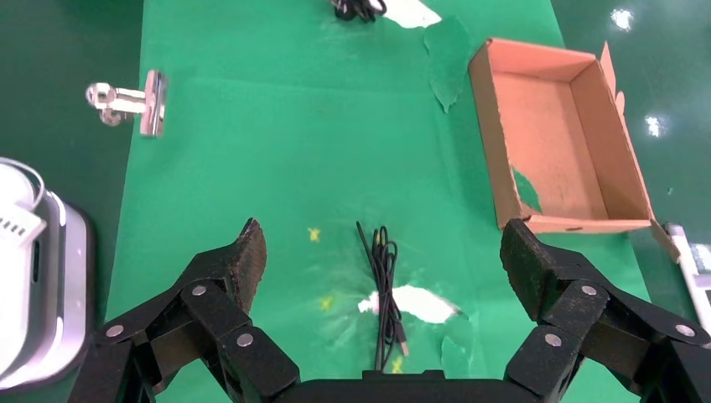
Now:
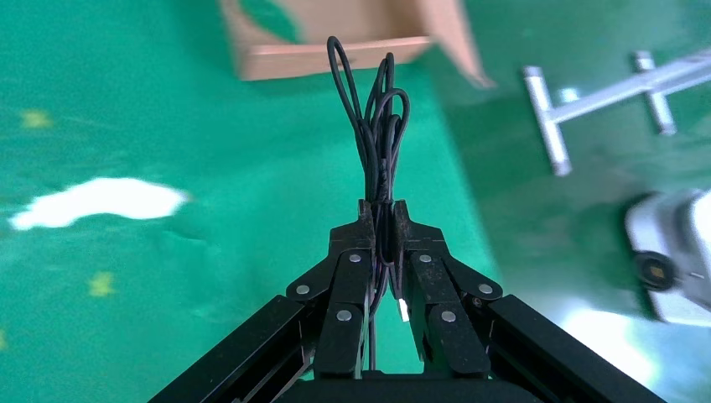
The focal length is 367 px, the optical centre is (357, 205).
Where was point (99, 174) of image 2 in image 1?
[409, 282]
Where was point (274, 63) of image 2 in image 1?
[535, 225]
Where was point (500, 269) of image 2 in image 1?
out of view
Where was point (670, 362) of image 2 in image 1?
out of view
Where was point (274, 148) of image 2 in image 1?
hidden
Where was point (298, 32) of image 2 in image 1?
[540, 199]
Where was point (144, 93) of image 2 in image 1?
[440, 230]
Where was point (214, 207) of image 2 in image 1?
[474, 324]
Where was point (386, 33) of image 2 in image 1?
[604, 207]
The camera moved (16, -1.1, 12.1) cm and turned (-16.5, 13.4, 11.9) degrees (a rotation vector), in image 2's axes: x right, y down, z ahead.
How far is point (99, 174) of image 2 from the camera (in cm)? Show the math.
In image 1: (409, 282)
Lens distortion: small
With the camera's turn undone = (409, 282) rotated by (16.5, -13.4, -11.9) degrees = (326, 172)
Shift in x = 326 − 99 = 227 px
Pixels from centre = 326 − 357 = -31 px
Depth = (focal length × move right − pixels from centre × move ahead) ÷ shift = (367 × 16 − (-31) × 12.1) ÷ 227 = (5872 − (-375.1)) ÷ 227 = 6247.1 ÷ 227 = 27.5 cm
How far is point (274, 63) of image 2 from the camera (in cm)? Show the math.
In image 1: (535, 225)
Lens distortion: small
With the camera's turn undone = (535, 225) rotated by (16.5, -13.4, -11.9) degrees = (432, 93)
Shift in x = 432 − 274 = 158 px
Pixels from centre = 432 − 357 = 75 px
Depth = (focal length × move right − pixels from centre × move ahead) ÷ shift = (367 × 16 − 75 × 12.1) ÷ 158 = (5872 − 907.5) ÷ 158 = 4964.5 ÷ 158 = 31.4 cm
